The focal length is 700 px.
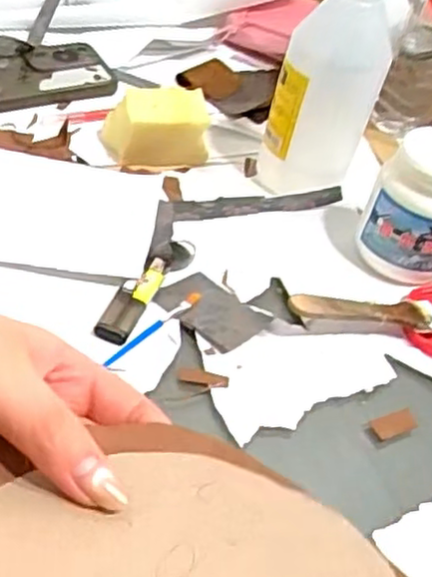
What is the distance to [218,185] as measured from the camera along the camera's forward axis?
0.599 meters

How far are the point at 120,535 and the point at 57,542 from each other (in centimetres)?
1.9

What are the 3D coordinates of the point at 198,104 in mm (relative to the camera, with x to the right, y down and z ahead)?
(-16, -147, 582)

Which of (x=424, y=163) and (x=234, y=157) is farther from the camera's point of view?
(x=234, y=157)

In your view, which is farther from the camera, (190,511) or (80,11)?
(80,11)

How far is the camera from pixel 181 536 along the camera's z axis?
0.212 metres

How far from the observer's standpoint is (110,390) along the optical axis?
0.902 ft

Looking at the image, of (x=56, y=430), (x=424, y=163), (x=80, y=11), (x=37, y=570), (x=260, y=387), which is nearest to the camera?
(x=37, y=570)

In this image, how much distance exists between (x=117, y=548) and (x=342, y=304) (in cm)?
30.1

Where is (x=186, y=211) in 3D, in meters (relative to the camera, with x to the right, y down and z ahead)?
(-0.024, -0.059, 0.555)

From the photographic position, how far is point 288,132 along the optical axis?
55.1 centimetres

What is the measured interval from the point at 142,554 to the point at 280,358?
0.268 meters

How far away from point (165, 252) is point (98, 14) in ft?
1.135

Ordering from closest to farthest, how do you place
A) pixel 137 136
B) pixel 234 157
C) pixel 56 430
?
pixel 56 430
pixel 137 136
pixel 234 157

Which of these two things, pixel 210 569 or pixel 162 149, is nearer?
pixel 210 569

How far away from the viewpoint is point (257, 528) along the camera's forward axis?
0.725 ft

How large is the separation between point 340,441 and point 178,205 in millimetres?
232

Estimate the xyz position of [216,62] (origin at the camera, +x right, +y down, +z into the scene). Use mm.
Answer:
(-1, -228, 741)

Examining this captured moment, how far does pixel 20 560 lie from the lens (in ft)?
0.650

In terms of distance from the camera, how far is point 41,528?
20.9 cm

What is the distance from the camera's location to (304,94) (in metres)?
0.538

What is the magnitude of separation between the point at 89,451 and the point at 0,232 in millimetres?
410

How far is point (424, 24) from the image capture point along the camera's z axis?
634 mm
